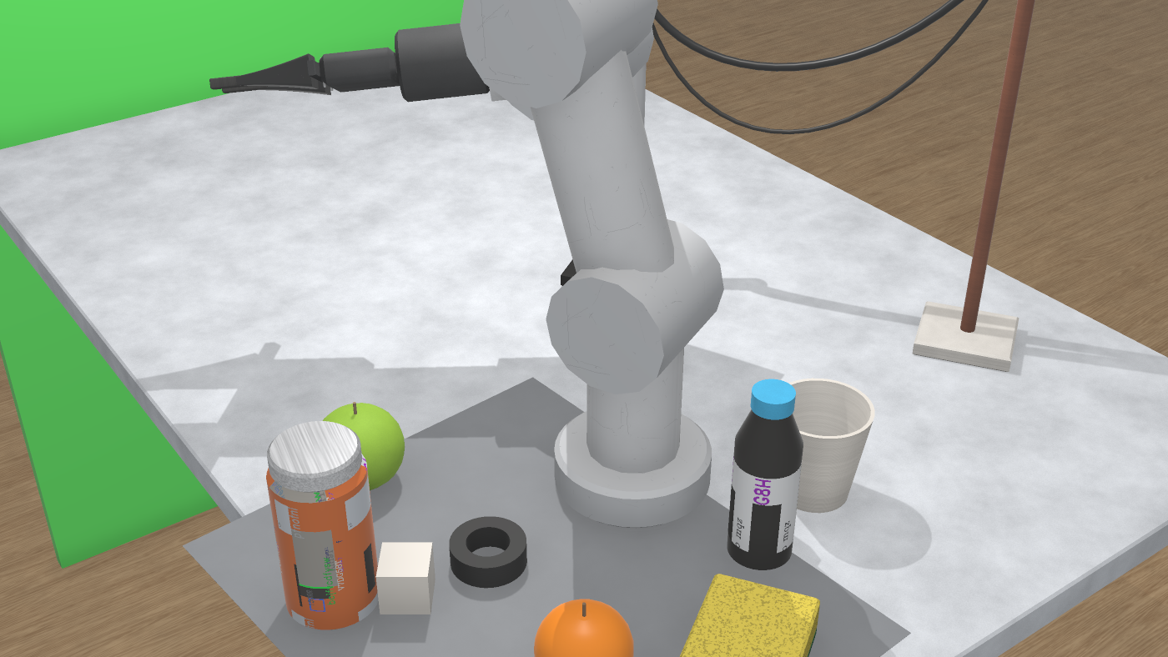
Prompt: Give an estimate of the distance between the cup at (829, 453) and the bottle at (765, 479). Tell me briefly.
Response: 80 mm or so.

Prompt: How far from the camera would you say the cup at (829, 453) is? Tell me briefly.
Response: The cup at (829, 453) sits about 1009 mm away.

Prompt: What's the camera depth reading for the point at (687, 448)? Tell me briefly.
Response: I'd estimate 1061 mm.

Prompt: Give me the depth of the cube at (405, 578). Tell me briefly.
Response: Roughly 940 mm.

